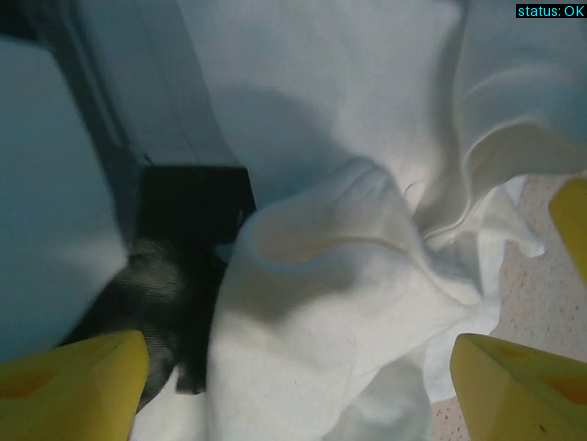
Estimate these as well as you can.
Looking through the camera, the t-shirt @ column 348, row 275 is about 110 mm away.
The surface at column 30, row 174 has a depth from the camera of 90 mm.
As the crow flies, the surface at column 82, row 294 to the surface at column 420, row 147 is 143 mm.
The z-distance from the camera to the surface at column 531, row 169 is 142 mm.
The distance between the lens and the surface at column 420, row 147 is 162 mm.
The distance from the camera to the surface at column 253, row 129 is 123 mm.
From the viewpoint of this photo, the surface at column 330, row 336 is 116 mm away.
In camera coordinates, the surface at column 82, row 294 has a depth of 101 mm.
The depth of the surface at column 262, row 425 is 126 mm.
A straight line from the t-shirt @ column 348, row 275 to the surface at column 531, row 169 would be 92 mm long.
